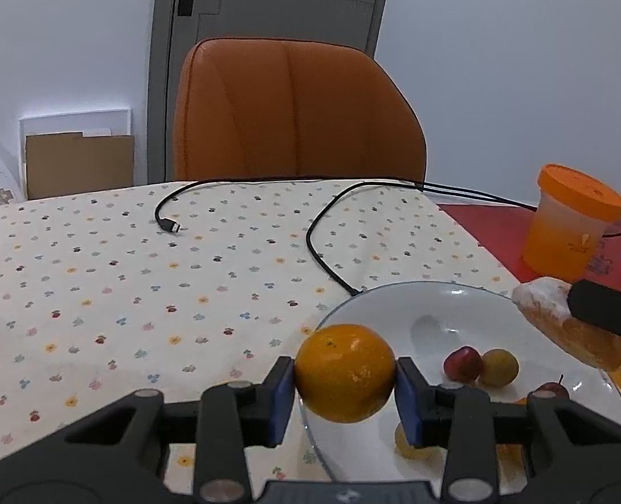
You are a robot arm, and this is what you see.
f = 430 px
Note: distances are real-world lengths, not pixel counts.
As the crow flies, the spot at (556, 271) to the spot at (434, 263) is 14.2 cm.
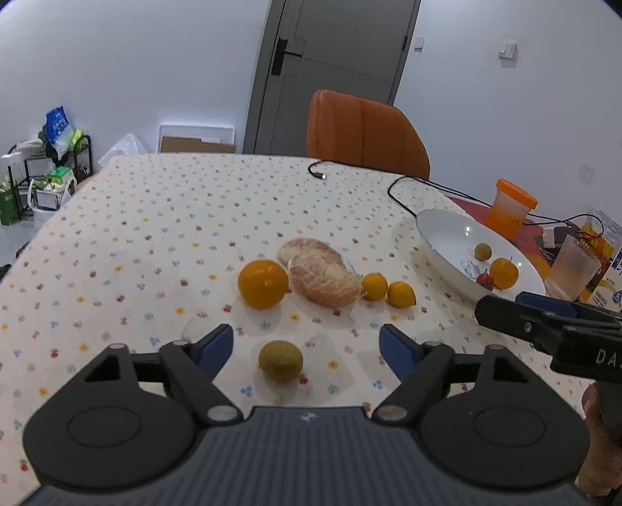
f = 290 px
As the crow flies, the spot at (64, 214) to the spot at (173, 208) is 14.8 cm.
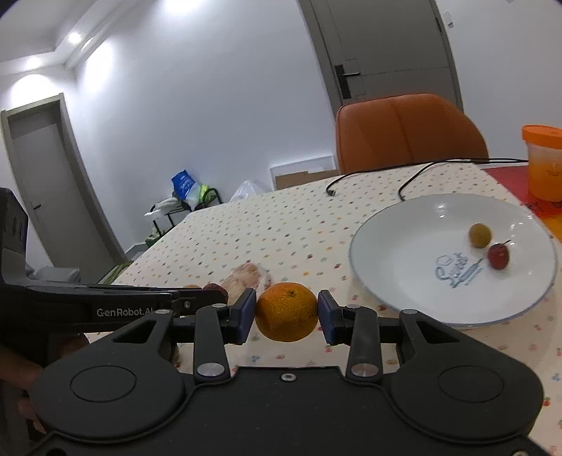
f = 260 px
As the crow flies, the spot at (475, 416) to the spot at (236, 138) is 191.5 cm.
